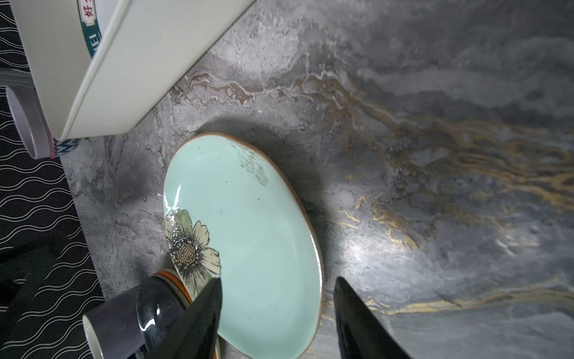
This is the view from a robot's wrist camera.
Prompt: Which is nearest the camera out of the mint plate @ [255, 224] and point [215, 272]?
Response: The mint plate @ [255, 224]

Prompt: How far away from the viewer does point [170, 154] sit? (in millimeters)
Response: Roughly 251 millimeters

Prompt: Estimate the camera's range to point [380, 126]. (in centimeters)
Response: Roughly 11.6 centimeters

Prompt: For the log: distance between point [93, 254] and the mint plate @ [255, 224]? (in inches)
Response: Roughly 25.7 inches

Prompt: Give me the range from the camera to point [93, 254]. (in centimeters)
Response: Roughly 56.5 centimeters

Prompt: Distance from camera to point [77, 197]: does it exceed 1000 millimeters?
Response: No

